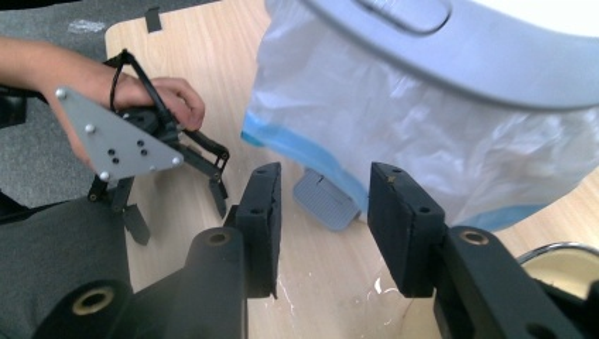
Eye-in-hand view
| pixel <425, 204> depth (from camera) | 7.7 centimeters |
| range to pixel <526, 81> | 11.0 centimeters |
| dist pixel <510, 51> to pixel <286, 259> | 26.6 centimeters |
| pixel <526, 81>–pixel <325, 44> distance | 8.1 centimeters |
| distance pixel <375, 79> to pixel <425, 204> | 7.1 centimeters |
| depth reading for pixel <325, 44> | 14.3 centimeters |
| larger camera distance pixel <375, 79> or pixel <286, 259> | pixel <286, 259> |
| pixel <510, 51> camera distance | 11.2 centimeters |
